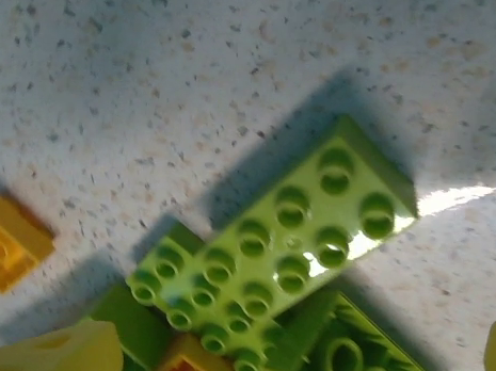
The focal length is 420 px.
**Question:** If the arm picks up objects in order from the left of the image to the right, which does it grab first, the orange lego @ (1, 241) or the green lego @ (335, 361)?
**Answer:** the orange lego

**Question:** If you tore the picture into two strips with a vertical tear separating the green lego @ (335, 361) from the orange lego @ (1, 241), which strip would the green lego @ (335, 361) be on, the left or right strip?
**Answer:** right

